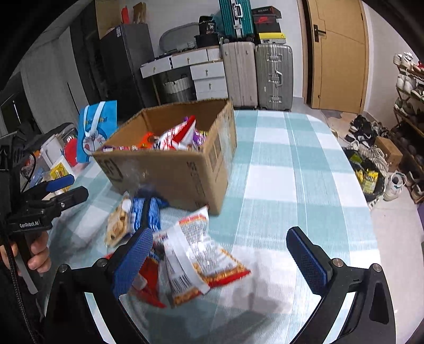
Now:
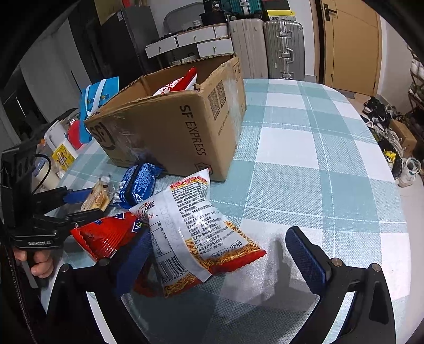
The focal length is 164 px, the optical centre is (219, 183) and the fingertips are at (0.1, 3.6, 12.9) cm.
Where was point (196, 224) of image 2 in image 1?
[200, 251]
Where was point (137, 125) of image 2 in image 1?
[147, 168]
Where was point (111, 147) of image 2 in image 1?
[119, 180]
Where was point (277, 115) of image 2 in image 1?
[264, 152]
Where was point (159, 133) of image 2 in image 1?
[167, 177]
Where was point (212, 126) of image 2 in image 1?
[211, 176]
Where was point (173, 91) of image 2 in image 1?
[178, 143]
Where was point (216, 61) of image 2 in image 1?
[212, 105]
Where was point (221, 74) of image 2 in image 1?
[218, 128]
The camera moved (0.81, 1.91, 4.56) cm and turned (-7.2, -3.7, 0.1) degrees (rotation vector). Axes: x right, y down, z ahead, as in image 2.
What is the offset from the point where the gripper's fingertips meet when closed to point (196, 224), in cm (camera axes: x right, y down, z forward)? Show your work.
Match in image 1: (200, 251)
Lens distortion: small
Corrected for the turn = (200, 251) rotated by (7.2, 3.7, -0.1) degrees = (211, 228)
Shift in x = 211 - 196 = 15 px
Pixels from centre = 211 - 219 = -8 px
Depth = (focal length × move right - pixels from centre × move ahead) / shift = (164 × 0.81 - (-8) × 4.56) / 15 = (132.84 - (-36.48)) / 15 = 169.32 / 15 = 11.3 cm
Right of the camera = (x - centre x) × depth / focal length = (196 - 219) × 11.3 / 164 = -1.6 cm
Down from the camera = (y - centre y) × depth / focal length = (224 - 183) × 11.3 / 164 = 2.8 cm
Offset = (right, down, depth) - fingertips = (-1.6, 2.8, 11.3) - (0.1, 3.6, 12.9) = (-1.7, -0.8, -1.6) cm
Between the fingers? maybe
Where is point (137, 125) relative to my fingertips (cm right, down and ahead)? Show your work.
Match in image 1: (147, 168)
Lens distortion: too large to triangulate
Depth by eye ≈ 15.5 cm
Right of the camera ≈ -9.1 cm
Down from the camera ≈ -6.4 cm
Offset = (right, down, depth) - fingertips = (-9.1, -6.4, 15.5) - (0.1, 3.6, 12.9) = (-9.2, -10.0, 2.6) cm
Between the fingers? no
